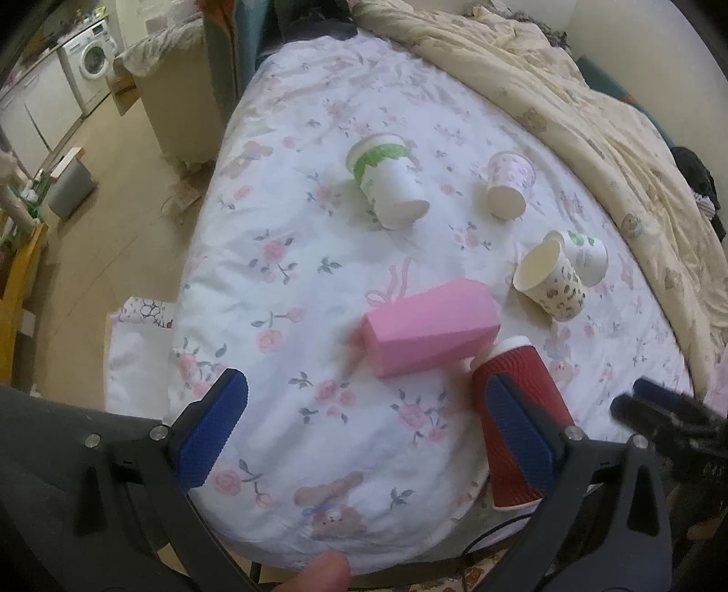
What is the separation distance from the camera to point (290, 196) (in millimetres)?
261

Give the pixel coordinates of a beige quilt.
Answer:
[592, 114]

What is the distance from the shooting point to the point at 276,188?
0.852 feet

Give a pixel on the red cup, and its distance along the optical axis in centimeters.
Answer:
(537, 381), 17.3 centimeters

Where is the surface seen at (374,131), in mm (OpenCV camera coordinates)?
(12, -222, 341)

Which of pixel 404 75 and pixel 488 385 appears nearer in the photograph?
pixel 488 385

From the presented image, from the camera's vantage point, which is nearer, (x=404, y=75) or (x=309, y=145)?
(x=309, y=145)

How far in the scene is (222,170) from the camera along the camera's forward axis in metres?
0.266

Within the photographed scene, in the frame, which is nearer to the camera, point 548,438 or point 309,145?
point 548,438

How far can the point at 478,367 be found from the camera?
207 millimetres

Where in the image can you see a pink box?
(430,333)

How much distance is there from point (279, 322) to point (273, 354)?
27mm

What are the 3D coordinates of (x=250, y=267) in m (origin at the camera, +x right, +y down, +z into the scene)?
(-0.098, -0.021, 0.225)

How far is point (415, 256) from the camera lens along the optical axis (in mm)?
272

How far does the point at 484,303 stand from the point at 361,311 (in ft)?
0.332

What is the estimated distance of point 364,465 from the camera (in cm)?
17.9

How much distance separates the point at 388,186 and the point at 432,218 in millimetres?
79

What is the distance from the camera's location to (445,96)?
0.433m

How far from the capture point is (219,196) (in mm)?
246

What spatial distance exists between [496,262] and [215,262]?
0.942 feet
